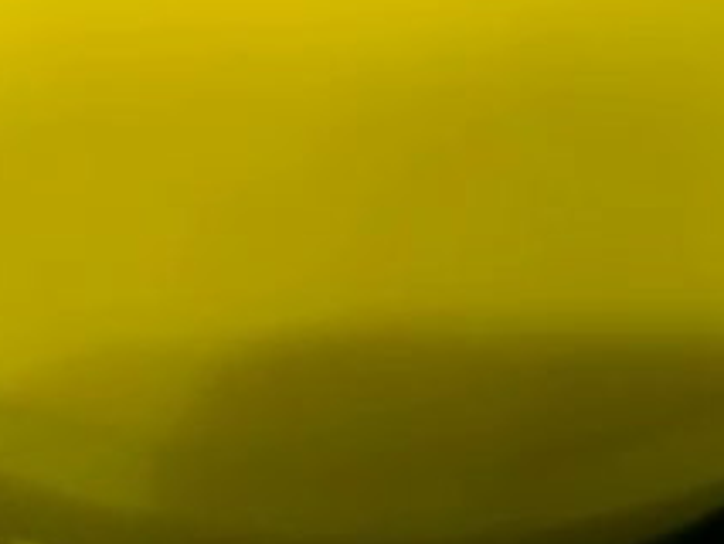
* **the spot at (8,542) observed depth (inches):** 2
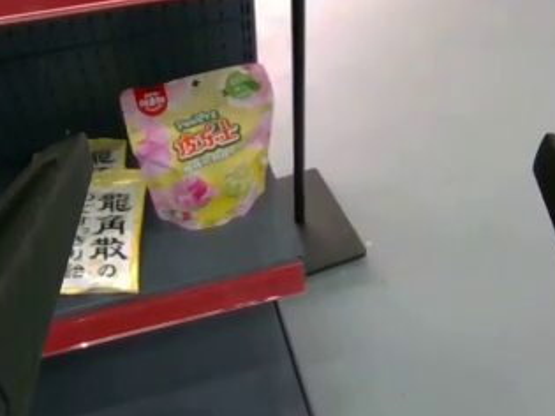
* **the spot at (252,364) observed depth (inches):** 42
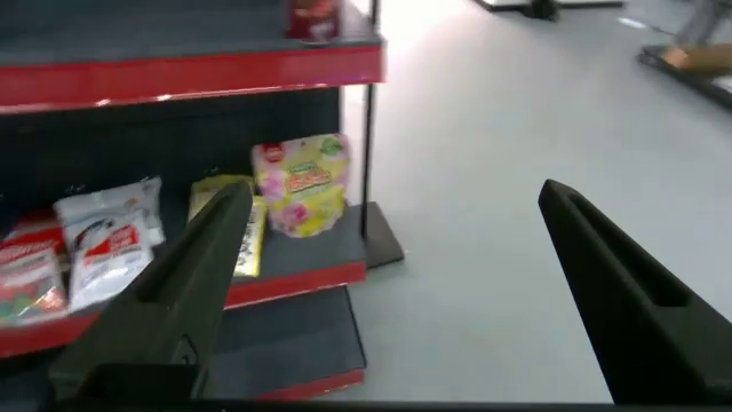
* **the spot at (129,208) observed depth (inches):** 29
